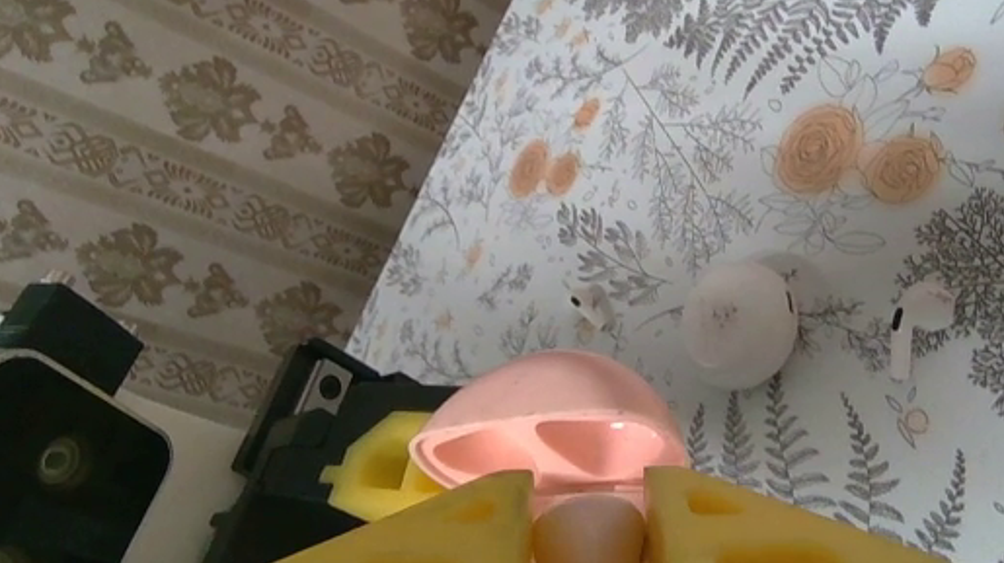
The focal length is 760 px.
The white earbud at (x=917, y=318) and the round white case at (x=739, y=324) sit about 6.3cm from each other.
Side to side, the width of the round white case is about 4.5cm.
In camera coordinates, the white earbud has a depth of 23.8cm.
